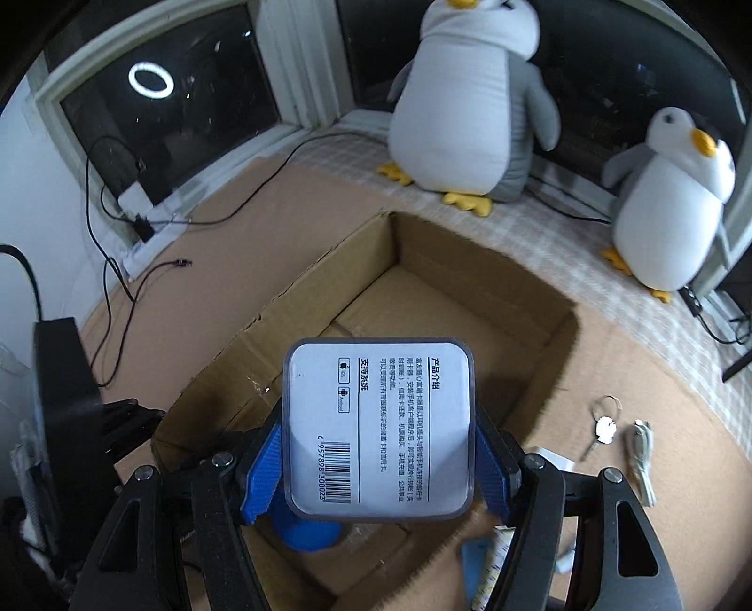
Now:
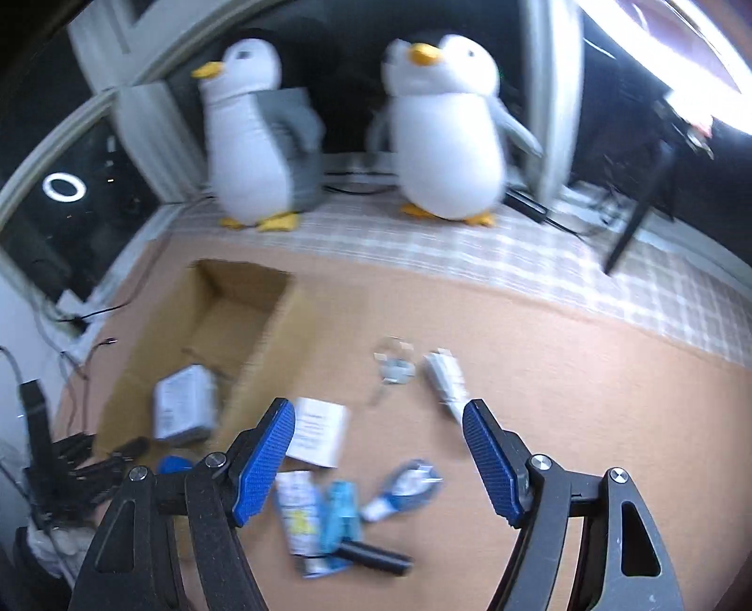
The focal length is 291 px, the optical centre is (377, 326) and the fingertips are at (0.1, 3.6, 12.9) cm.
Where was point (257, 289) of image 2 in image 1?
[476, 282]
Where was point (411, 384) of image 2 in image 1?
[612, 446]
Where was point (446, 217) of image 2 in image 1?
[642, 281]
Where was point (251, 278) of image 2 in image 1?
[480, 268]
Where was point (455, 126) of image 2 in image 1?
[696, 214]
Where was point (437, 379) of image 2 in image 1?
[640, 449]
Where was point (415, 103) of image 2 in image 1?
[677, 175]
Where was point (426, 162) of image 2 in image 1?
[660, 229]
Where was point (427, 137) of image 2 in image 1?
[673, 211]
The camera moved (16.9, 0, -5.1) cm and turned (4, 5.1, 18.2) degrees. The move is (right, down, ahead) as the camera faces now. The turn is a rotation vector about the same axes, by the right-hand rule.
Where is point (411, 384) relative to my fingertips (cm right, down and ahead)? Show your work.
Same point in image 1: (612, 446)
Lens distortion: too large to triangulate
Depth by eye ≈ 22.3 cm
Right of the camera = (x - centre x) * depth / focal length = (411 - 377) * 22.3 / 291 = 2.6 cm
Down from the camera = (y - centre y) * depth / focal length = (384 - 326) * 22.3 / 291 = 4.4 cm
From the fingertips = (right, down, depth) - fingertips = (2.6, 4.4, 22.3) - (0.1, 3.6, 12.9) = (2.5, 0.8, 9.4) cm
Between the fingers? no
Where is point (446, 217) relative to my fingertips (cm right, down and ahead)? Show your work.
Same point in image 1: (642, 281)
Lens distortion: too large to triangulate
Depth by eye ≈ 30.0 cm
Right of the camera ≈ 7.7 cm
Down from the camera ≈ -12.1 cm
From the fingertips = (right, down, depth) - fingertips = (7.7, -12.1, 30.0) - (0.1, 3.6, 12.9) = (7.6, -15.7, 17.1) cm
Between the fingers? no
